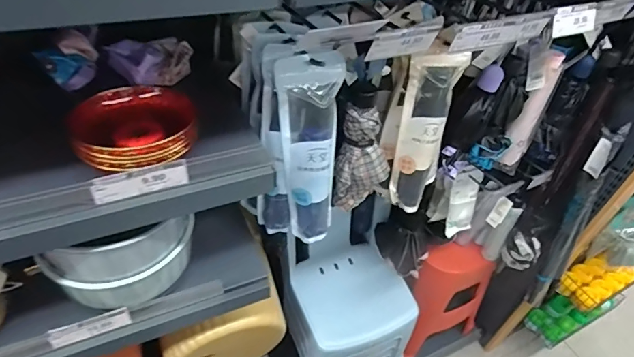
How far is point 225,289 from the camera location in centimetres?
68.0

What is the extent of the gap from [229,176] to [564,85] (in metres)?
0.737

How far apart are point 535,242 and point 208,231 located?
2.830 ft

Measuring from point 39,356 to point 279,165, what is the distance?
1.442 ft

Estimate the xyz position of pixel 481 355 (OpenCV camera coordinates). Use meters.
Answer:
(0.702, 0.758, 1.749)

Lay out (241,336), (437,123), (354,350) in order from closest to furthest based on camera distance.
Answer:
(437,123), (241,336), (354,350)

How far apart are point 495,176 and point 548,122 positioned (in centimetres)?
20.8

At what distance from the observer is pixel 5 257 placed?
44.8cm

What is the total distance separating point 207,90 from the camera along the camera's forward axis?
0.832 meters

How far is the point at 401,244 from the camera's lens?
113.6 cm

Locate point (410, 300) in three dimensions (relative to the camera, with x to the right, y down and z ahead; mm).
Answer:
(268, 353, 1181)

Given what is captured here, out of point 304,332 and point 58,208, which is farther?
point 304,332

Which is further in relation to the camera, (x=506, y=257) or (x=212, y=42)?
(x=506, y=257)

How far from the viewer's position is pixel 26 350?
0.582m

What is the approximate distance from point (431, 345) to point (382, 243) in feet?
1.984

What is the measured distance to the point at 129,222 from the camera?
1.617ft

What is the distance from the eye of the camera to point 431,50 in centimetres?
62.0

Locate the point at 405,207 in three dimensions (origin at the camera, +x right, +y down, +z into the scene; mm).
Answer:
(169, 55, 780)

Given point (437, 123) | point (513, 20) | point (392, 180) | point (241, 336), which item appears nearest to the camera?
point (513, 20)

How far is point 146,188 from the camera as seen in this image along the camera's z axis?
0.488 meters

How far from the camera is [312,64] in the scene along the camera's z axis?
53.7 centimetres

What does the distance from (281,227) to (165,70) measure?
12.61 inches

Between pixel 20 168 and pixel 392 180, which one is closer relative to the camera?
pixel 20 168
